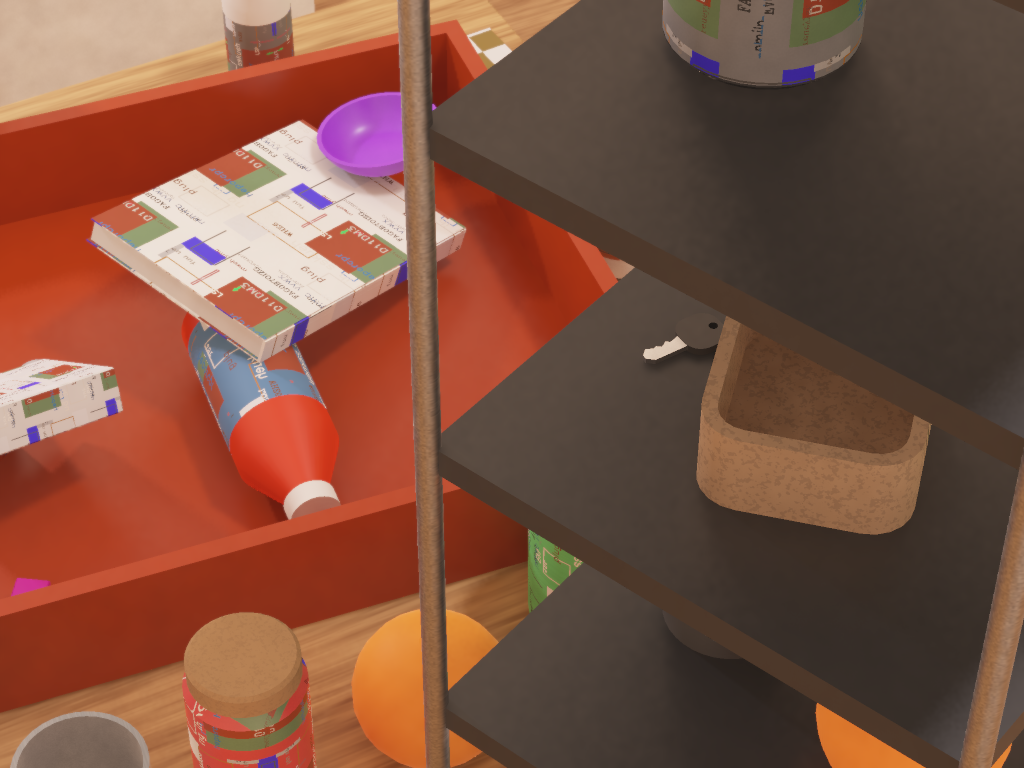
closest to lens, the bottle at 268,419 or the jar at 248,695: The jar.
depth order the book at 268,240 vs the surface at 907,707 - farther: The book at 268,240.
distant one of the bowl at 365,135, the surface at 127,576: The bowl at 365,135.
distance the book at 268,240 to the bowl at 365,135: 0.5ft.
